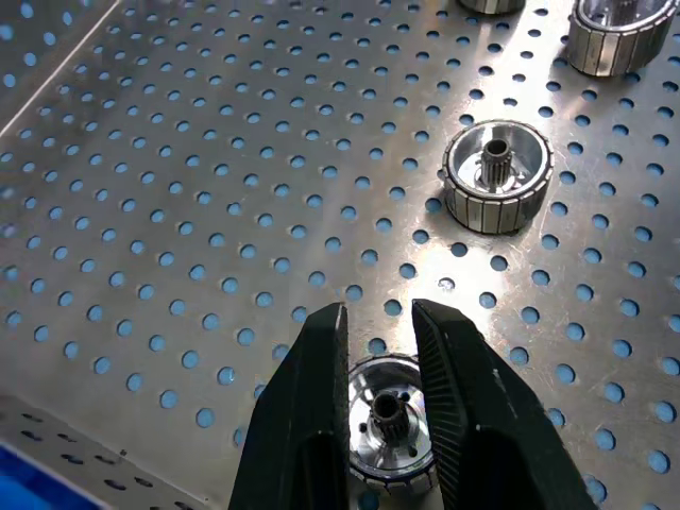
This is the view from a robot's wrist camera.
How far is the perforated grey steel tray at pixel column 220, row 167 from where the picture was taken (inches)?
8 in.
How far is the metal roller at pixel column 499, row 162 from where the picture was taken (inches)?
6 in.
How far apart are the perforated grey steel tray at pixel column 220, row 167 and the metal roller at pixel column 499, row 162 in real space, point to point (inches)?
5 in.
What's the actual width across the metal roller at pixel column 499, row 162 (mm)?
36 mm.
